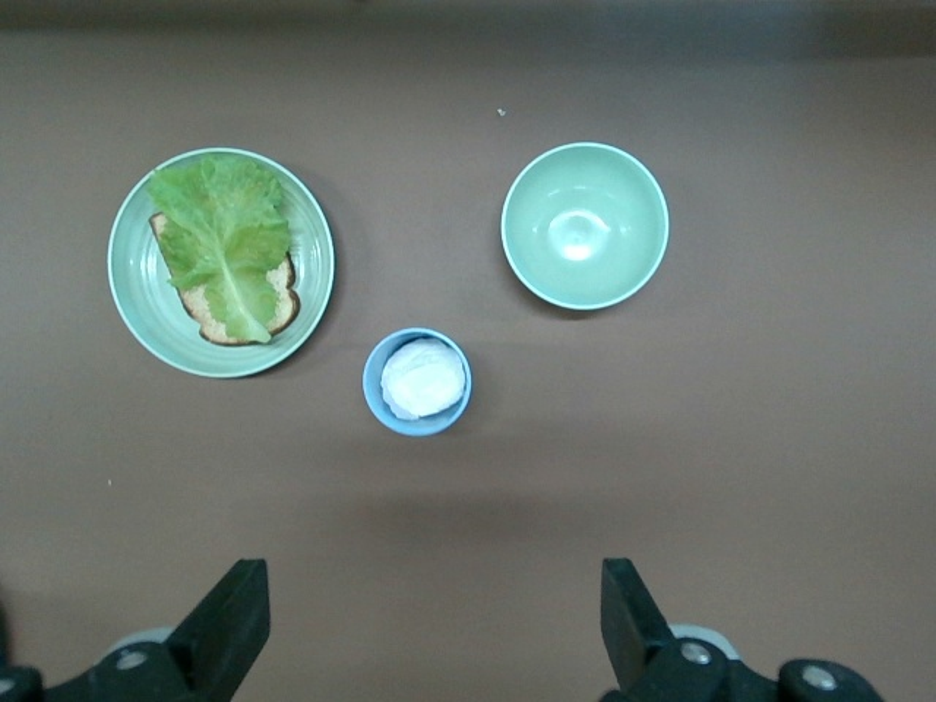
Would you mind estimating how wide the pale green bowl at (x=585, y=223) is?
13.4 cm.
Report the depth value at the green plate at (x=316, y=278).
50.9 cm.
